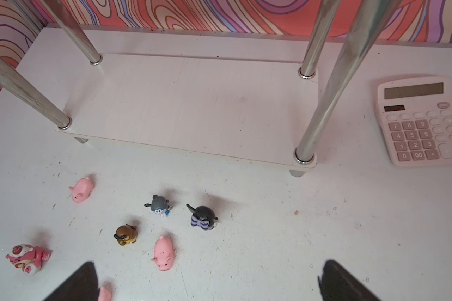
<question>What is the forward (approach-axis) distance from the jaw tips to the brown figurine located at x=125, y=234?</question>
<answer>23 cm</answer>
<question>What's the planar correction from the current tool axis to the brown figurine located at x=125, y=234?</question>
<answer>14 cm to the left, 23 cm down</answer>
